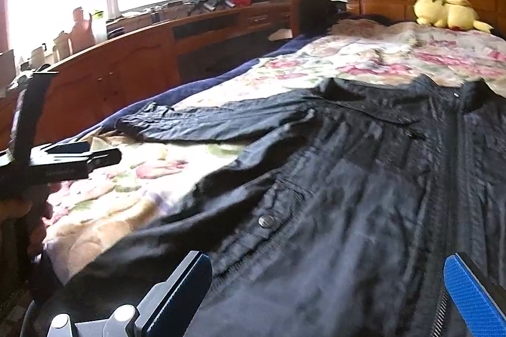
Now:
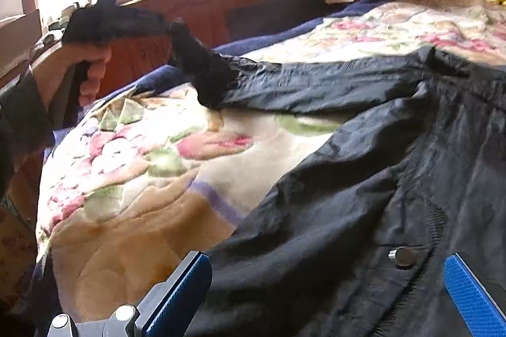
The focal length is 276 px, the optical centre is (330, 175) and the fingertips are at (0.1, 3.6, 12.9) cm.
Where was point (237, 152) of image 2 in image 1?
[177, 172]
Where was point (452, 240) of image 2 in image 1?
[303, 210]
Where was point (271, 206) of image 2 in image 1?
[190, 197]
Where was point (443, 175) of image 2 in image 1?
[309, 173]
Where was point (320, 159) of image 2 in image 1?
[224, 169]
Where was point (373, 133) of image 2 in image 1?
[264, 150]
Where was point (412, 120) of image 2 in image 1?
[295, 138]
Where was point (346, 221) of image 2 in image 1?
[235, 202]
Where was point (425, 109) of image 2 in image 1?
[309, 128]
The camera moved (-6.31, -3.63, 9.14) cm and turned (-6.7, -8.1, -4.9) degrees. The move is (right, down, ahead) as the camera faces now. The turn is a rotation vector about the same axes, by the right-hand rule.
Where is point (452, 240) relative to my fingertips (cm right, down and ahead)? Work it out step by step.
Same point in image 1: (303, 210)
Lens distortion: too large to triangulate
Depth ≈ 14.9 cm
Right of the camera ≈ 7.3 cm
Down from the camera ≈ 3.8 cm
Offset = (right, down, depth) − fingertips = (7.3, 3.8, 14.9) − (0.1, 3.6, 12.9) = (7.2, 0.2, 2.0) cm
Would closing now pinch that exact spot? no
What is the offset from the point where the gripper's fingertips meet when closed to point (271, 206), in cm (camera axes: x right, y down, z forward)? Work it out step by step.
Same point in image 1: (190, 197)
Lens distortion: large, but it has little effect on this depth
With the camera's turn undone = (190, 197) rotated by (6.7, 8.1, 4.9) degrees = (236, 155)
Shift in y = 155 − 206 = -51 px
Pixels from centre = 155 − 175 = -20 px
Depth = (focal length × move down − pixels from centre × move ahead) ÷ shift = (276 × (-3.63) − (-20) × 9.14) ÷ (-51) = (-1001.88 − (-182.8)) ÷ (-51) = -819.08 ÷ (-51) = 16.1 cm
Right of the camera = (x − centre x) × depth ÷ focal length = (271 − 330) × 16.1 ÷ 276 = -3.4 cm
Down from the camera = (y − centre y) × depth ÷ focal length = (206 − 175) × 16.1 ÷ 276 = 1.8 cm
Offset = (right, down, depth) − fingertips = (-3.4, 1.8, 16.1) − (0.1, 3.6, 12.9) = (-3.5, -1.8, 3.2) cm
Would closing now pinch that exact spot? no
